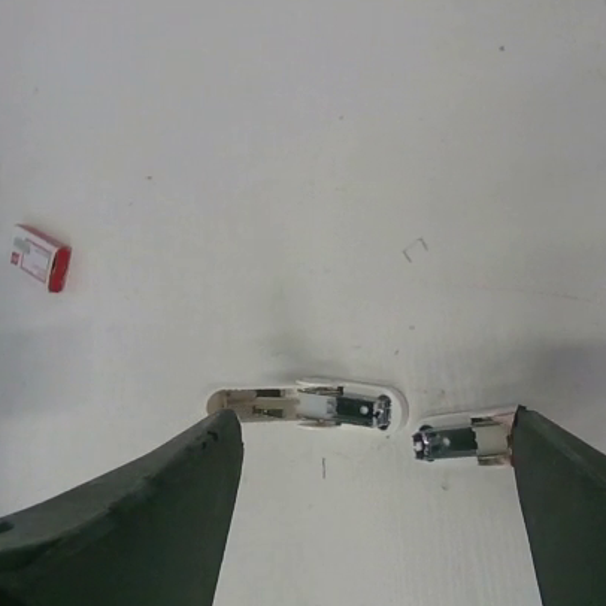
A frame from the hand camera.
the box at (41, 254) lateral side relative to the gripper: Left.
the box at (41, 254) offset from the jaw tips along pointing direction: 28.3 centimetres.
